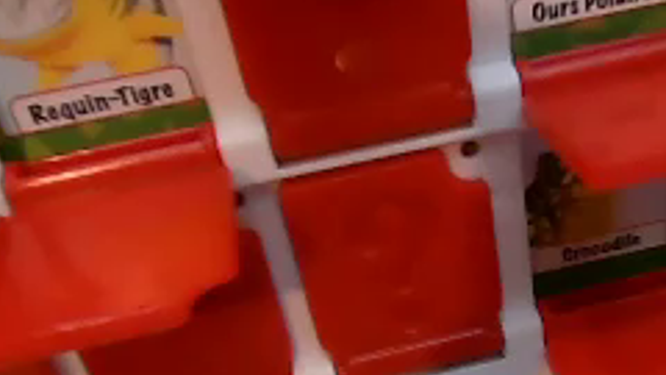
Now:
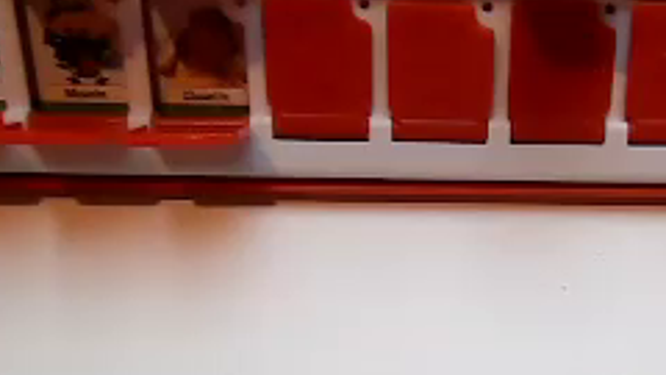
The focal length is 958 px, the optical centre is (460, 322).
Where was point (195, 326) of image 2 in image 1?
out of view
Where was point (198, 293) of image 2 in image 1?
out of view
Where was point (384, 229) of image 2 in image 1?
out of view
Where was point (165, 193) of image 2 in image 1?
out of view
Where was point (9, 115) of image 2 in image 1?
out of view
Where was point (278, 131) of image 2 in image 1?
out of view
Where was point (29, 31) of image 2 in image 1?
out of view
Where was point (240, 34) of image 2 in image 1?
out of view
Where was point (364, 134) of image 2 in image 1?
out of view
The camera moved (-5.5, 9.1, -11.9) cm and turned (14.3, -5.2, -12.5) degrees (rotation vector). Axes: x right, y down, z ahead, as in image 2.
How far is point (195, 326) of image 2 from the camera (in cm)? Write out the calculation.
Match in image 1: out of view, so can't triangulate
Depth ~ 24.9 cm
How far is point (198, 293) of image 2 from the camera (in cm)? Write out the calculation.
Match in image 1: out of view, so can't triangulate
Depth ~ 25.4 cm
